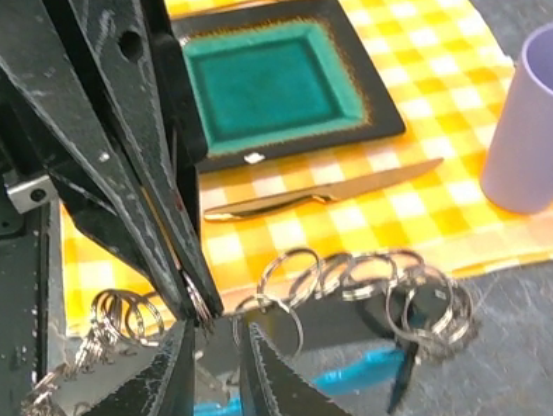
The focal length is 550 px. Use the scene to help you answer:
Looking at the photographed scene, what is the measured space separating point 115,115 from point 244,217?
0.301 metres

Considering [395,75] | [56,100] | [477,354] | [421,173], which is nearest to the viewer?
[56,100]

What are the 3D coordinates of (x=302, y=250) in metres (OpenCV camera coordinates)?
(0.020, 0.035, 0.440)

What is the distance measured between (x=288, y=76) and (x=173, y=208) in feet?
1.372

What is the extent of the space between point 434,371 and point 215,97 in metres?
0.312

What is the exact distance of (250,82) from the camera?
1.790ft

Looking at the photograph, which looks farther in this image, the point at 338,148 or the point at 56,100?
the point at 338,148

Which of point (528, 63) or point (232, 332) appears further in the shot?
point (528, 63)

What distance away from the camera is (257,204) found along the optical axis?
465 millimetres

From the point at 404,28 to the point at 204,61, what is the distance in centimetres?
21.7

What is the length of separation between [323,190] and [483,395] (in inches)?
7.92

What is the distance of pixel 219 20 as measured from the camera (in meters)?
0.592

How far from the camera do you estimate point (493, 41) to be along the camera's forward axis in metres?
0.599

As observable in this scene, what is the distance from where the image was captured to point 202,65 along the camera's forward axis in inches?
21.99

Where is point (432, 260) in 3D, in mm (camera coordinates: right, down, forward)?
(121, 42, 438)

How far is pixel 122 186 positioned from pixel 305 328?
0.067 meters

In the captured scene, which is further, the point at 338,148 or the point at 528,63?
the point at 338,148

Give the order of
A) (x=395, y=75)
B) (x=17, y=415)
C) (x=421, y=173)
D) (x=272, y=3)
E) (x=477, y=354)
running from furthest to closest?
(x=272, y=3) → (x=395, y=75) → (x=421, y=173) → (x=477, y=354) → (x=17, y=415)

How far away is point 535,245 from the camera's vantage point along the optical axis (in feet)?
1.473

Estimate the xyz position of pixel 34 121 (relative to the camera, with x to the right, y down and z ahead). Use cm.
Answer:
(-8.1, -2.9, 17.9)

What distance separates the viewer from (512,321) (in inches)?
16.31

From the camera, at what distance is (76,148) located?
15.3cm

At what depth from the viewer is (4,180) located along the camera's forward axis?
448 mm
